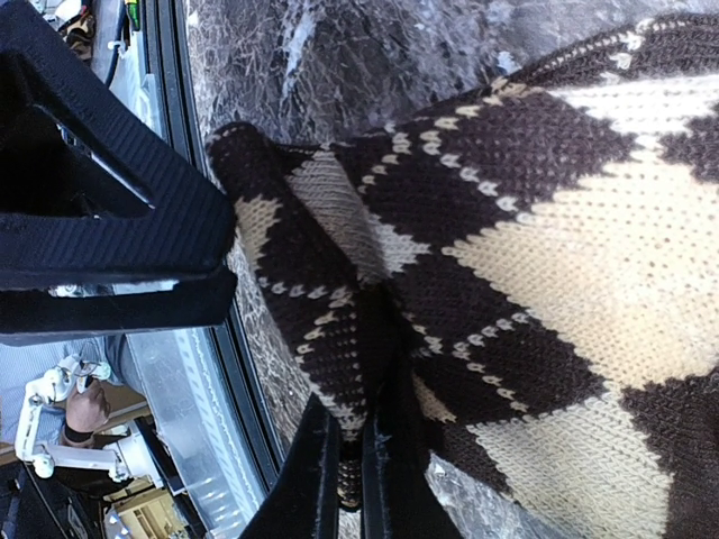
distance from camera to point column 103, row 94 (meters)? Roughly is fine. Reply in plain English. Looking through the camera, point column 103, row 94 is about 0.06m away.
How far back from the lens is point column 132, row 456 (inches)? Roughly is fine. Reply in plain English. In this image, the depth of point column 132, row 456 is roughly 30in.
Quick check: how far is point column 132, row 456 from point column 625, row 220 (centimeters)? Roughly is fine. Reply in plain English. distance from point column 132, row 456 to point column 625, row 220 is roughly 102cm
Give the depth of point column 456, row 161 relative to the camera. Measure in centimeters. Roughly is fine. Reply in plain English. The camera sees point column 456, row 161 at a depth of 5cm.
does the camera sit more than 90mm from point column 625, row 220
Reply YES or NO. NO.
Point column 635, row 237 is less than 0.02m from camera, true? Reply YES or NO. NO.
